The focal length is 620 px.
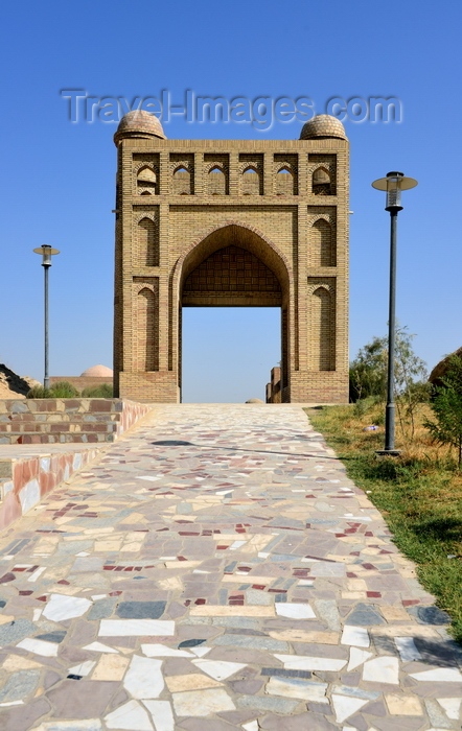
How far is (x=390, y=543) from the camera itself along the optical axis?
17.8 feet

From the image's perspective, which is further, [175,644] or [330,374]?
[330,374]

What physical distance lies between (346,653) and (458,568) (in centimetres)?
163

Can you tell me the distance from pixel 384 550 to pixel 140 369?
54.5 ft

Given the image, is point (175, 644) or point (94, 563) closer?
point (175, 644)

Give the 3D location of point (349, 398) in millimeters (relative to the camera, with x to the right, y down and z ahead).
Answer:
(4461, 1238, 23156)

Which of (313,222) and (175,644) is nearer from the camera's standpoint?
(175,644)

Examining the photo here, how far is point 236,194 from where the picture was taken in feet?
70.2

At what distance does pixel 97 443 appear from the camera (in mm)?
10688

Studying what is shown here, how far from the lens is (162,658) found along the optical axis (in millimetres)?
3414

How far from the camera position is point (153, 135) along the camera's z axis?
22.3 metres

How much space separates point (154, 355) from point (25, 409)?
1019 cm

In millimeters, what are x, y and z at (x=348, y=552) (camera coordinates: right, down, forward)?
(985, 1571, 5156)

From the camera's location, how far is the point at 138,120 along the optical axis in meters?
22.1

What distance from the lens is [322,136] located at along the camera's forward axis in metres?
22.2

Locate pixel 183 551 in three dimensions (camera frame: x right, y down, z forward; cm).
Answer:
(-40, 156, 514)

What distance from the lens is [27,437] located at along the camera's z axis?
34.8 ft

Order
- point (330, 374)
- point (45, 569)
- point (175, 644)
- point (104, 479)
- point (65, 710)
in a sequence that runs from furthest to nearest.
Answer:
1. point (330, 374)
2. point (104, 479)
3. point (45, 569)
4. point (175, 644)
5. point (65, 710)

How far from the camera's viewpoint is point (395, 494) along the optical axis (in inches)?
278

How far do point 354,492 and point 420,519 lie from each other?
4.08ft

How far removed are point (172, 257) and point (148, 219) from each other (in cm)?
158

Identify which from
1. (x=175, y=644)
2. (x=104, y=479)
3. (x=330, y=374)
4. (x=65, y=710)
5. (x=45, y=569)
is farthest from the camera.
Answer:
(x=330, y=374)

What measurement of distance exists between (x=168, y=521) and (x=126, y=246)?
16.7 meters
